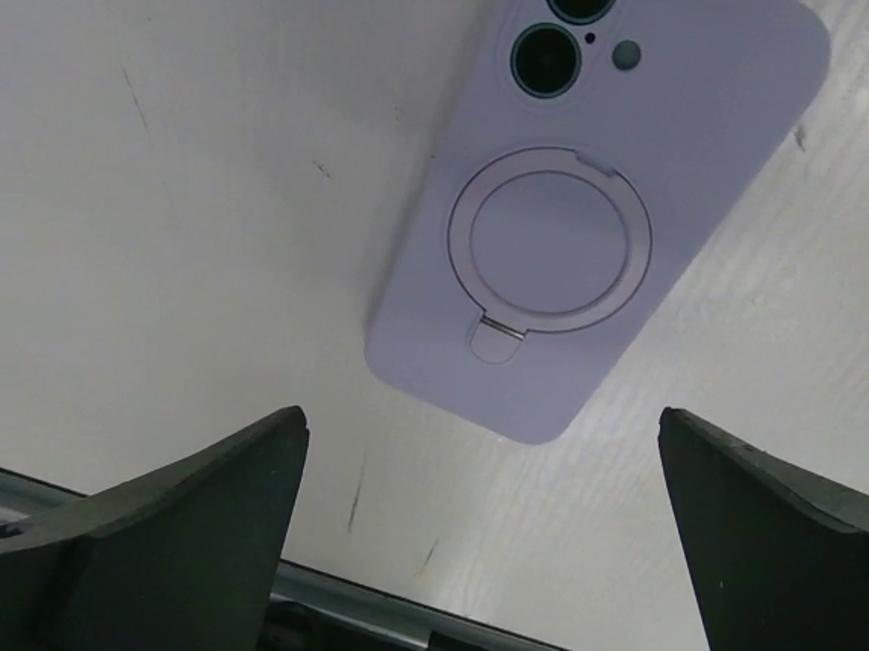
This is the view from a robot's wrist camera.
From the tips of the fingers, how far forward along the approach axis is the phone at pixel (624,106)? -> Around 6.0 centimeters.
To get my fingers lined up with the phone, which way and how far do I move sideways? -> Right: 3.6 centimeters.
